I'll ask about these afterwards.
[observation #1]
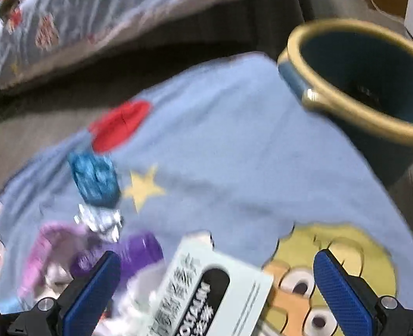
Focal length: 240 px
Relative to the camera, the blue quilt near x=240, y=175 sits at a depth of 21.8 centimeters.
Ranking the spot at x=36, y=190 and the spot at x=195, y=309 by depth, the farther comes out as the spot at x=36, y=190.
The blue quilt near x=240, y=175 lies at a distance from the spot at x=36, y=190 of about 27.6 centimeters.
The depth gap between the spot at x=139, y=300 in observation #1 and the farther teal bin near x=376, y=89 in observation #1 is 20.3 centimeters.
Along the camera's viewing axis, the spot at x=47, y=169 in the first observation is 28.0 centimeters out.
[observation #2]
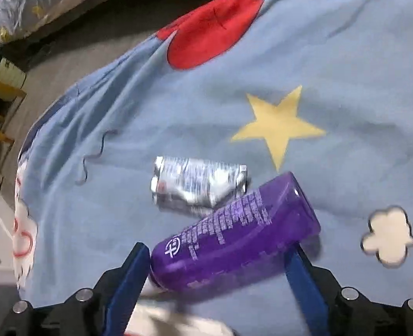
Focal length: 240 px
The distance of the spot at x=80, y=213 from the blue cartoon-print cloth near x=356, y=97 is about 21.8 centimeters.
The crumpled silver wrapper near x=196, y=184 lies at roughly 13.6 centimeters from the camera.
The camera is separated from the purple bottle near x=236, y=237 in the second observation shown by 10.1 centimeters.
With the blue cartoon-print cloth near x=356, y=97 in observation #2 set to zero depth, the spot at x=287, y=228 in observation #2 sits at -2.4 centimeters.
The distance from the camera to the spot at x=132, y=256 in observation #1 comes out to 17.4 centimeters.
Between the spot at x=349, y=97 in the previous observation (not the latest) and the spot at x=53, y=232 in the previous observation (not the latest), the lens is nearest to the spot at x=53, y=232 in the previous observation (not the latest).
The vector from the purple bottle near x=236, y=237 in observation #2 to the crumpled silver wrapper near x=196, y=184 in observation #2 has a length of 4.5 centimeters.
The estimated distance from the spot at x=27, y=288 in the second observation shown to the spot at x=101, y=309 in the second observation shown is 21.7 centimeters.
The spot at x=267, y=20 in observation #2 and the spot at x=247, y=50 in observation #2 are 3.4 centimeters apart.
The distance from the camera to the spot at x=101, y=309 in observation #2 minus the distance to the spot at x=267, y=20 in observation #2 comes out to -8.9 centimeters.
